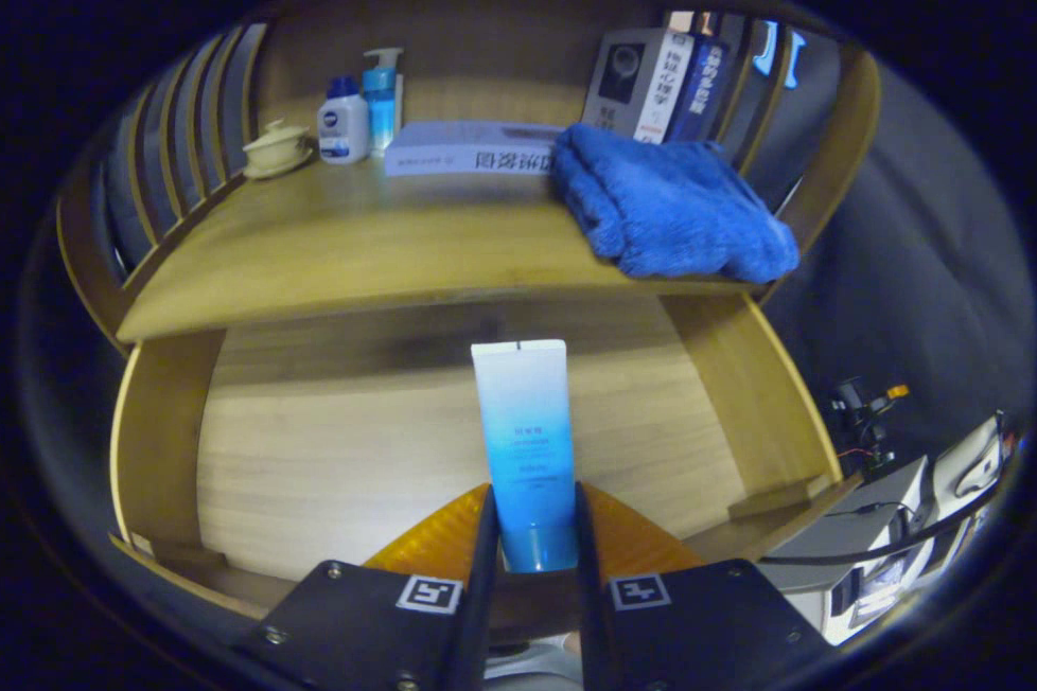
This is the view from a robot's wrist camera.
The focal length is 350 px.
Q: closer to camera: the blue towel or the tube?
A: tube
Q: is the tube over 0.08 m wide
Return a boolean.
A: False
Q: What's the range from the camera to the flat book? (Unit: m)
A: 0.251
